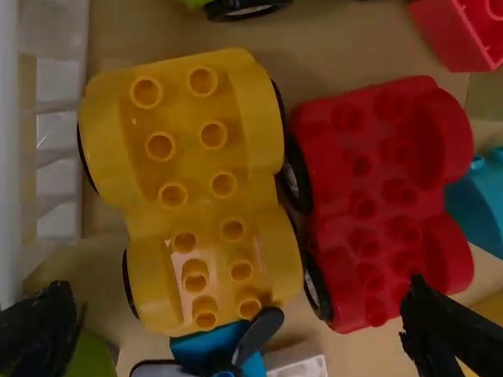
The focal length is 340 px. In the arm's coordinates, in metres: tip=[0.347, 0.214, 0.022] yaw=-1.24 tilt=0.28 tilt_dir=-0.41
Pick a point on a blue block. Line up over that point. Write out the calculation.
Blue block: at (194, 350)
Where the gripper would land: (226, 268)
Offset right in the picture ≈ -0.012 m
Offset up in the picture ≈ -0.035 m
Picture right, in the arm's axes = (cos(yaw), sin(yaw)) = (cos(-1.24), sin(-1.24)) = (0.325, -0.946)
Picture up, in the arm's axes = (-sin(yaw), cos(yaw)) = (0.946, 0.325)
Move = offset right · picture right + offset up · picture up = -0.012 · (0.325, -0.946) + (-0.035) · (0.946, 0.325) = (-0.037, 0.000) m
New position = tip + move = (0.347, 0.214) + (-0.037, 0.000) = (0.310, 0.214) m
Distance to move = √((-0.037)² + 0.000²) = 0.037 m
Lined up to begin with (within 0.02 m)? 0.037 ≥ 0.02, so no
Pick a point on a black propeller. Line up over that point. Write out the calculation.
Black propeller: at (224, 369)
Where the gripper would land: (226, 268)
Offset right in the picture ≈ -0.001 m
Offset up in the picture ≈ -0.041 m
Picture right, in the arm's axes = (cos(yaw), sin(yaw)) = (cos(-1.24), sin(-1.24)) = (0.325, -0.946)
Picture up, in the arm's axes = (-sin(yaw), cos(yaw)) = (0.946, 0.325)
Move = offset right · picture right + offset up · picture up = -0.001 · (0.325, -0.946) + (-0.041) · (0.946, 0.325) = (-0.039, -0.012) m
New position = tip + move = (0.347, 0.214) + (-0.039, -0.012) = (0.308, 0.202) m
Distance to move = √((-0.039)² + (-0.012)²) = 0.041 m
Lined up to begin with (within 0.02 m)? 0.041 ≥ 0.02, so no
